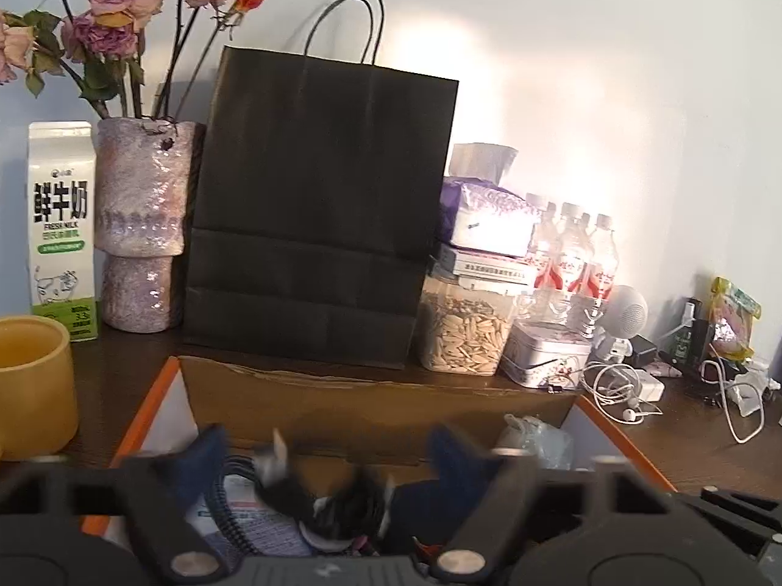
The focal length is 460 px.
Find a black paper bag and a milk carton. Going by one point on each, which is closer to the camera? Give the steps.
Black paper bag: pixel (320, 204), depth: about 45.9 cm
Milk carton: pixel (61, 229), depth: about 39.3 cm
Compare the depths: 39.3 < 45.9
Closer: milk carton
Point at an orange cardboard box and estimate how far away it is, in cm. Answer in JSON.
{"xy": [161, 394], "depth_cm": 26.3}
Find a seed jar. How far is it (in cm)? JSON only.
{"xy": [465, 332], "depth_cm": 50.5}
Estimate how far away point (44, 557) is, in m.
0.052
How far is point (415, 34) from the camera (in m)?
0.491
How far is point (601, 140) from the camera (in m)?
0.548
